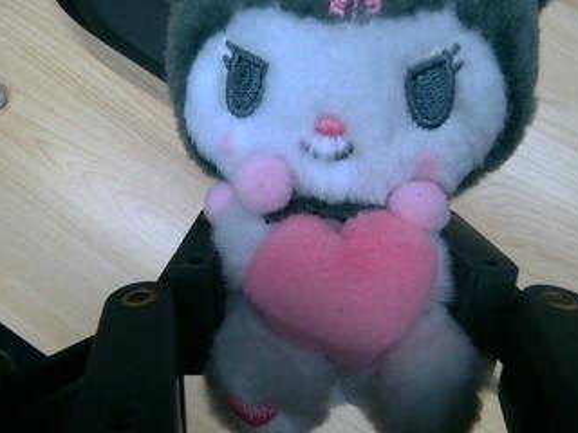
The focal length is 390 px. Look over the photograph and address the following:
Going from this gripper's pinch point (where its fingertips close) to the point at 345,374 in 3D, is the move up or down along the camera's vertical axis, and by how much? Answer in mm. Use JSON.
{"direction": "down", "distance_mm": 24}

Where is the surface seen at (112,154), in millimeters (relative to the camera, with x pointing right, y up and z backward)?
(-133, 47, -298)

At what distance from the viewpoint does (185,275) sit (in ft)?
0.247

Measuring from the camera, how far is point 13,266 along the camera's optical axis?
31.0 cm

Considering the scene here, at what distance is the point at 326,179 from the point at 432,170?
21 millimetres

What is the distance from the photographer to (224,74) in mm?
76

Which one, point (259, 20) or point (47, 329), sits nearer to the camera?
point (259, 20)

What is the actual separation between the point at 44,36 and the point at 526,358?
1.202 ft

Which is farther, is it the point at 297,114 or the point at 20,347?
the point at 20,347

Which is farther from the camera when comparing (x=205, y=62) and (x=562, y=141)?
(x=562, y=141)

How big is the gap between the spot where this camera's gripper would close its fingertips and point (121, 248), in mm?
232

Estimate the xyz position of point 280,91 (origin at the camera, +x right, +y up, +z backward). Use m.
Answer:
(-0.002, 0.023, -0.073)

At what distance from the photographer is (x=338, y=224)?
0.254ft

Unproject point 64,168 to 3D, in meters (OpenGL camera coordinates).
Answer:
(-0.173, 0.037, -0.302)

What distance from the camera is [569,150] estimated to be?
0.264 m

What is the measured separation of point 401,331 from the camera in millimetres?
72

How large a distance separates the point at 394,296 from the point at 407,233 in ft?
0.040

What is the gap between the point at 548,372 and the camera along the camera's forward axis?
5.5cm

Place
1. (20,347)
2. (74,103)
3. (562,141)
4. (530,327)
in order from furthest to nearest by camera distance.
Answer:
(20,347) → (74,103) → (562,141) → (530,327)

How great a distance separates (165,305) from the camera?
0.068 metres

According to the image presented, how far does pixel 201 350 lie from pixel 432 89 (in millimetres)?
68

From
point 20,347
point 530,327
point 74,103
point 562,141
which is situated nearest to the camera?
point 530,327

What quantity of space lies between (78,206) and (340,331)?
11.37 inches

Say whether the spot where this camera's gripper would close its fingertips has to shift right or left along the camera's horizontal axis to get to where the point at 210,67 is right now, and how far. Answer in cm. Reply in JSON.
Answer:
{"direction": "left", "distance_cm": 2.5}

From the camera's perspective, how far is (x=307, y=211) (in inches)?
3.08

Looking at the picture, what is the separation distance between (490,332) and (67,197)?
311mm

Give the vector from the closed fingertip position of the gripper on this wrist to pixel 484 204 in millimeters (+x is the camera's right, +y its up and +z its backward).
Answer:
(126, 15, -158)
